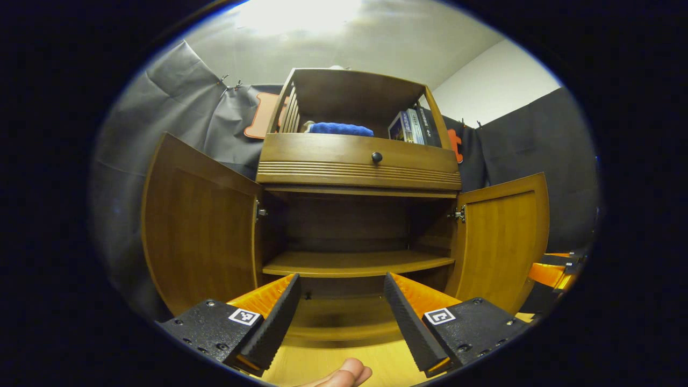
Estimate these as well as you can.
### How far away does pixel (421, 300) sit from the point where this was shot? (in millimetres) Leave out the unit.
86

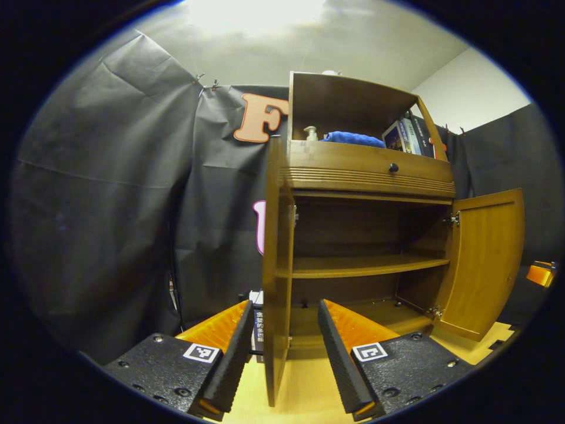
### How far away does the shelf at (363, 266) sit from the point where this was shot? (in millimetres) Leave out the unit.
482

